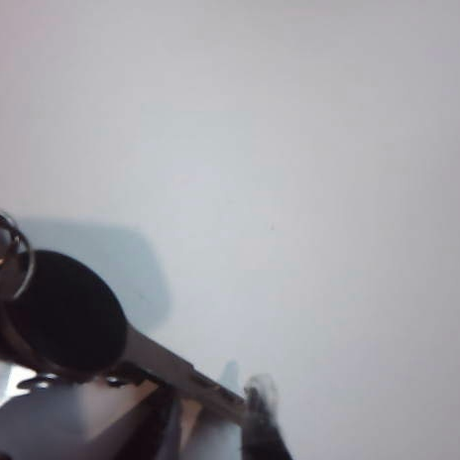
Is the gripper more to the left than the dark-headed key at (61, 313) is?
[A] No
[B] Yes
[A]
